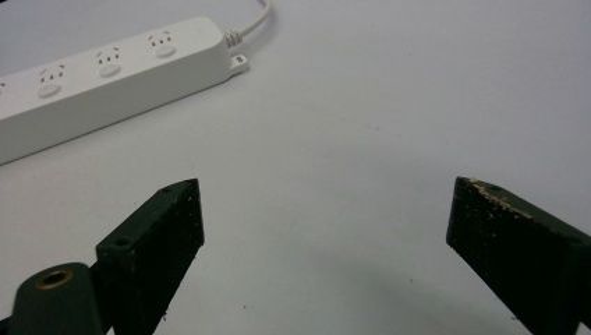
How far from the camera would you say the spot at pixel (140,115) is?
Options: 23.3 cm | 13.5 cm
23.3 cm

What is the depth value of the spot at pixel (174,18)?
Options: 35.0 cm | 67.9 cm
35.0 cm

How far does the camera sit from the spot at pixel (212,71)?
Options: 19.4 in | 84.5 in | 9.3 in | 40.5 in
9.3 in

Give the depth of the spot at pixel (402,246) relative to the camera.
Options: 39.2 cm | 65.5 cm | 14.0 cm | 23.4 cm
14.0 cm

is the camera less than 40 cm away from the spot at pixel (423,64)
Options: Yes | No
Yes

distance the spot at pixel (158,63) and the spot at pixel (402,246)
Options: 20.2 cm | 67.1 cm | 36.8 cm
20.2 cm

